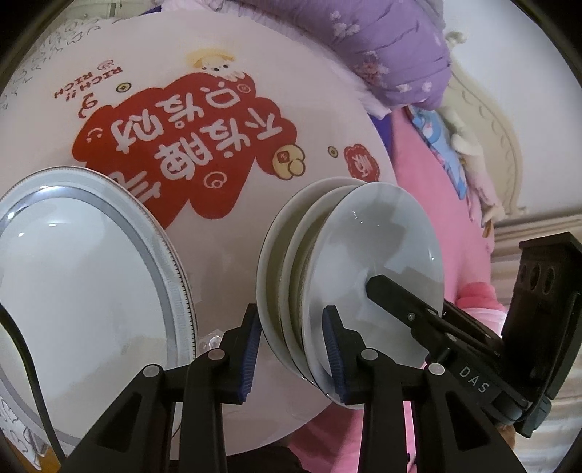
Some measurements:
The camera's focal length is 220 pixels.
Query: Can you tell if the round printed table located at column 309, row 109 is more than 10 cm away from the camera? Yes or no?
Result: yes
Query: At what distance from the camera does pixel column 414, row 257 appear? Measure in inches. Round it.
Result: Maybe 6 in.
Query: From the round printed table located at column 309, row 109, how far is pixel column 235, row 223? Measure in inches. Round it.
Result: ~8 in
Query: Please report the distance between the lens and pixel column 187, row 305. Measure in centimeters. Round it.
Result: Its depth is about 14 cm.
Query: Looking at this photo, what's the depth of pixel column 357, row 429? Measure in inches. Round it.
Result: It's about 20 in away.
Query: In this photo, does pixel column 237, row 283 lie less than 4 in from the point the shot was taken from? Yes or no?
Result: no
